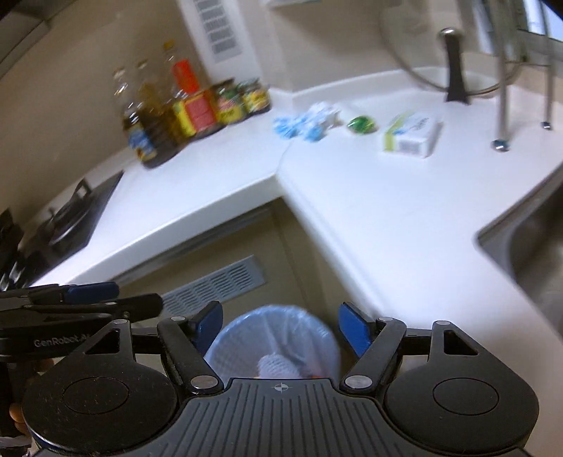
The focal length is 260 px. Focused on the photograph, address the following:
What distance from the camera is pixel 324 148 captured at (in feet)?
1.244

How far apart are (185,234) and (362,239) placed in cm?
25.7

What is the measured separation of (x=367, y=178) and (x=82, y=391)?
12.34 inches

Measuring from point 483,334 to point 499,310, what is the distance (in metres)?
0.025

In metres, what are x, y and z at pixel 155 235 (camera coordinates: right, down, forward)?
(-0.181, -0.013, 0.355)

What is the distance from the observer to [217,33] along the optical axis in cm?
53.2

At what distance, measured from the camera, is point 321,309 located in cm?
62.2

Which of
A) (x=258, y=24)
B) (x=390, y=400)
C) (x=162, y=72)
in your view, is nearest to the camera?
(x=390, y=400)

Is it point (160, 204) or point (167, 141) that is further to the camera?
point (167, 141)

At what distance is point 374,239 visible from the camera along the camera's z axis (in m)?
0.222

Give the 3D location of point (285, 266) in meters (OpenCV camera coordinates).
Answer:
(0.012, 0.044, 0.503)

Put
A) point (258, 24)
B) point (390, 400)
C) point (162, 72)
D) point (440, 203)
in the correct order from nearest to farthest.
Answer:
point (390, 400)
point (440, 203)
point (258, 24)
point (162, 72)

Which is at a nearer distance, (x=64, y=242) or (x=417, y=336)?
(x=417, y=336)

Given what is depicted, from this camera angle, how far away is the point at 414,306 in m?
0.165

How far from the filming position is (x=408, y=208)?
0.237 m

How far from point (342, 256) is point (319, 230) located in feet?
0.142

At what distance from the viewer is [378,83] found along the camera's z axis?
513 millimetres

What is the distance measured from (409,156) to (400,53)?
1.394 feet

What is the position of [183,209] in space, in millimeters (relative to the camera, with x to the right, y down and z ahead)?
(-141, -51, 371)

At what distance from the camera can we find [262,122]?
0.581m

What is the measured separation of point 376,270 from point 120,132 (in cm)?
90.1

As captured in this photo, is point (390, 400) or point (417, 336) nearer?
point (390, 400)

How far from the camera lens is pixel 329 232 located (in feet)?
0.805
